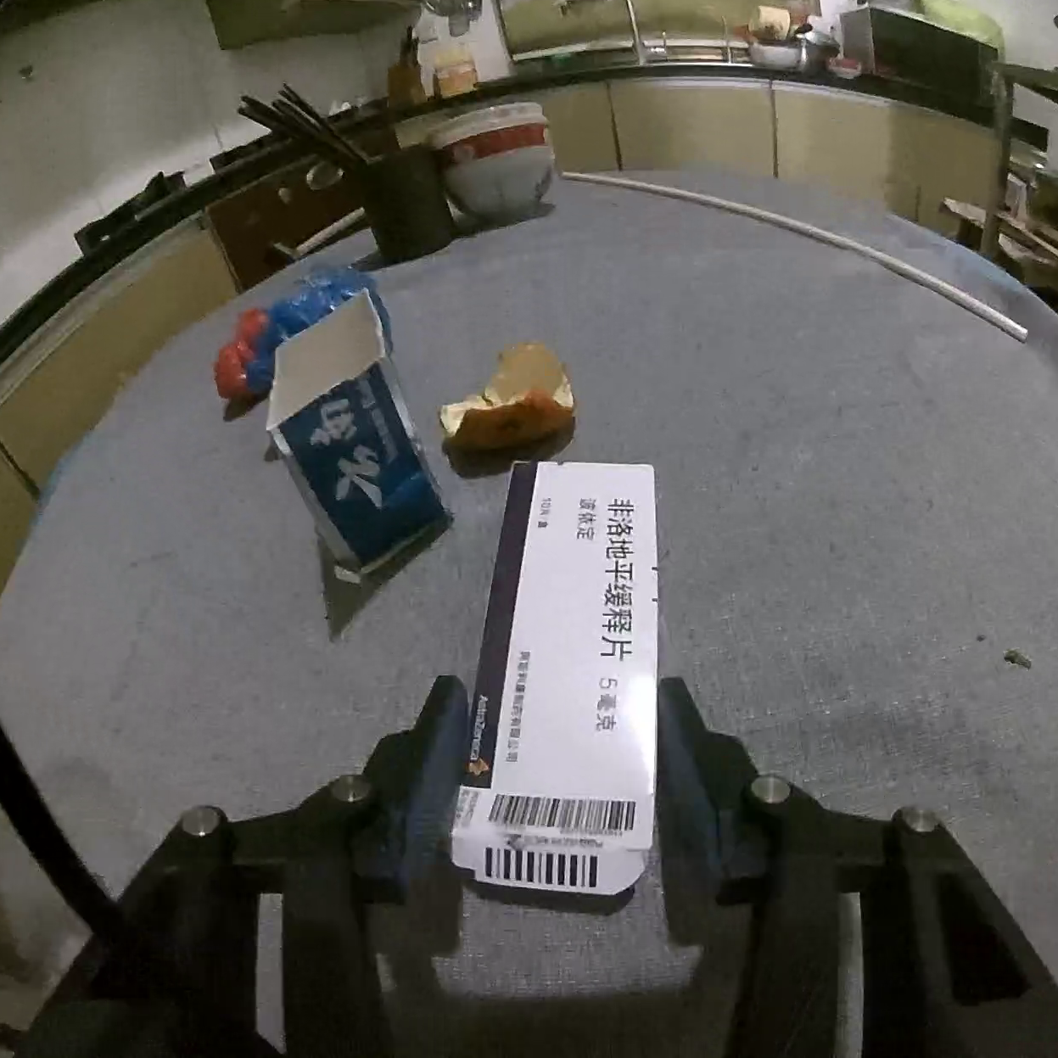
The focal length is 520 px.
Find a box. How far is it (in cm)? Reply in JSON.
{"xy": [556, 792], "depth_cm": 10.2}
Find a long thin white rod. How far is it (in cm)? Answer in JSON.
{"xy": [891, 263], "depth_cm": 26.4}
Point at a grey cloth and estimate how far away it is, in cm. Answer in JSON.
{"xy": [895, 493], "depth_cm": 15.1}
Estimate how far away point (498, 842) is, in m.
0.097
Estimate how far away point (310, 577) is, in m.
0.174
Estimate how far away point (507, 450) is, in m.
0.195
